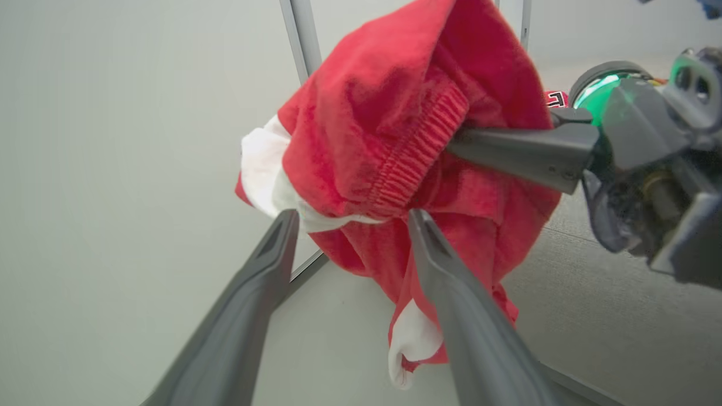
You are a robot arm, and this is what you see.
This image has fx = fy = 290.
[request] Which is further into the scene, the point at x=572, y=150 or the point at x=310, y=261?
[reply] The point at x=310, y=261
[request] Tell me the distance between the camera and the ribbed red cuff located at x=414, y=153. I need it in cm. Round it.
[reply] 11 cm
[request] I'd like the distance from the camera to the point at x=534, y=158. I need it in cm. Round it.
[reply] 11 cm
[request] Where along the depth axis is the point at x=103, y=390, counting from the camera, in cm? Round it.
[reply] 47 cm
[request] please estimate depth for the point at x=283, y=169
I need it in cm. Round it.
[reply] 12 cm
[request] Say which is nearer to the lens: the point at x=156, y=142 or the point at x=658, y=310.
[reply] The point at x=658, y=310
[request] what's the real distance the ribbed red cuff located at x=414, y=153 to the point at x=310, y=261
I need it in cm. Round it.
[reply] 71 cm
